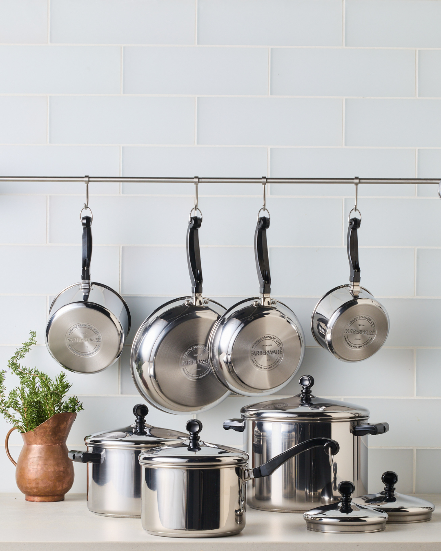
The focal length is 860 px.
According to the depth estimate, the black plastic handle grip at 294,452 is one hundred fifty-four centimetres from the camera.
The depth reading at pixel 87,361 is one hundred eighty centimetres.
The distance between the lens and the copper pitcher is one hundred seventy-three centimetres.
